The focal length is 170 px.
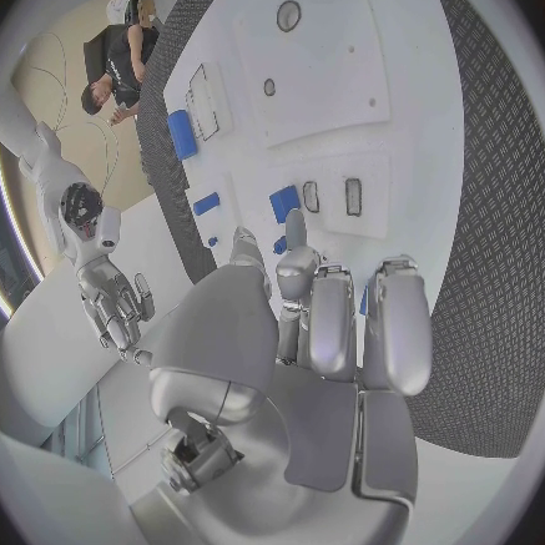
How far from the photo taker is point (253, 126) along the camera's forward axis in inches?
5.66

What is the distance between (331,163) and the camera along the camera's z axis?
0.367ft

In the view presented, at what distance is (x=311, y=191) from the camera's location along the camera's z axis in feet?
0.438

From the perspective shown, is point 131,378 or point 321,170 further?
point 131,378

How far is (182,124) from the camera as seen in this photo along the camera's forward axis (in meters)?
0.186

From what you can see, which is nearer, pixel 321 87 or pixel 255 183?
pixel 321 87

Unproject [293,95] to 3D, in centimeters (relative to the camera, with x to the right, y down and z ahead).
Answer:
(1.7, -10.8, 10.1)

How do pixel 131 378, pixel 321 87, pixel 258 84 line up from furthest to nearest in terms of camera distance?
pixel 131 378 > pixel 258 84 > pixel 321 87

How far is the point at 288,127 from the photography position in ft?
0.384

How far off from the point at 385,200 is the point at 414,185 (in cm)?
2.3

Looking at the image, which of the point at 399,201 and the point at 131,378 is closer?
the point at 399,201

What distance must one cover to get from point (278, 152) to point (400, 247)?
0.124 metres

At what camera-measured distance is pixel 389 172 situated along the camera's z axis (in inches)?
3.57

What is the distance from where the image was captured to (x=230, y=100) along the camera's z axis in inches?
5.65

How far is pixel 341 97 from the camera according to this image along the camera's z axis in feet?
0.272

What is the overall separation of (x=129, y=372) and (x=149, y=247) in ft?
2.836

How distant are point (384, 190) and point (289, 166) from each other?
79mm

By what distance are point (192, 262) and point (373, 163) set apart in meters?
0.496

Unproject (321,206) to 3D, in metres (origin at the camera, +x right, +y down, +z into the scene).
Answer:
(0.041, -0.044, 0.135)

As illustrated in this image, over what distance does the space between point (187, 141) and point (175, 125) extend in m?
0.028

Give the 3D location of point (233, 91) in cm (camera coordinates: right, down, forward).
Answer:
(-4.0, -15.3, 13.6)

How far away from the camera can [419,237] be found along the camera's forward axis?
3.74 inches

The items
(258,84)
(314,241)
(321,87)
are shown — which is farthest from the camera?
(314,241)
